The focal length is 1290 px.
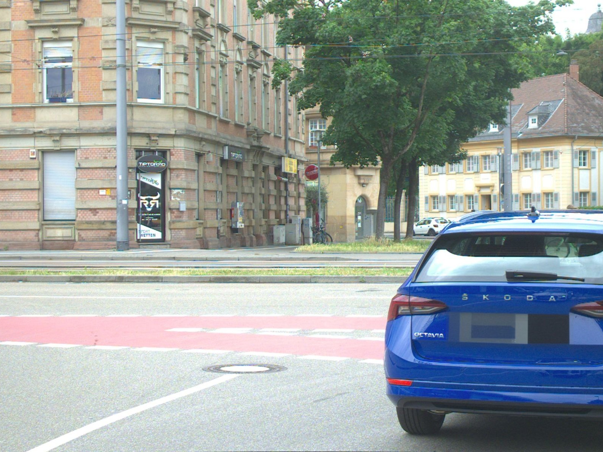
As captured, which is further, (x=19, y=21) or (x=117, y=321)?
(x=19, y=21)

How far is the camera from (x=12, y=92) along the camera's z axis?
43675 millimetres

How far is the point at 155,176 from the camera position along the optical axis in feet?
143

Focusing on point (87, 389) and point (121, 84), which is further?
point (121, 84)

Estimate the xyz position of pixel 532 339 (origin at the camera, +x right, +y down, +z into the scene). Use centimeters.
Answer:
(127, 62, 710)

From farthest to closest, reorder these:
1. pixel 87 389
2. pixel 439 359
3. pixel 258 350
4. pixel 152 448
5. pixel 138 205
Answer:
pixel 138 205, pixel 258 350, pixel 87 389, pixel 152 448, pixel 439 359

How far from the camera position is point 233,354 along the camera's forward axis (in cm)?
1329

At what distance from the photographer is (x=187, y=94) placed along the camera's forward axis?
145ft

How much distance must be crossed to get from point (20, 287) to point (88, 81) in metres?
19.7

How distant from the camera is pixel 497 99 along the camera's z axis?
179 feet

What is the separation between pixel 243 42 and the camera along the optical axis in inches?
2046

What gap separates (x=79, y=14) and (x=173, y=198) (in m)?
6.87

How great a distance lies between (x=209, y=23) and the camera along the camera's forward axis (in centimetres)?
4609

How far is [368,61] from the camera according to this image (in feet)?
135

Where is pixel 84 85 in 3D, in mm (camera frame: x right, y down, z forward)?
(-7271, -4667, 43193)

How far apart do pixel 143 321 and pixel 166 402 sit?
24.0 feet

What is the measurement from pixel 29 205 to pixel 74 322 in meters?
27.0

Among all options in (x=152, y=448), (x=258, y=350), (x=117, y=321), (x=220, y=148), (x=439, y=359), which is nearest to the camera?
(x=439, y=359)

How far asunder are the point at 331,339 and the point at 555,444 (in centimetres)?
738

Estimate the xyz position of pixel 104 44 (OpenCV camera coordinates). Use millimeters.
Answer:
(-6573, -6039, 43115)

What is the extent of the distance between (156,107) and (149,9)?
3.28m

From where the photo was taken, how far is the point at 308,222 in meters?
61.3
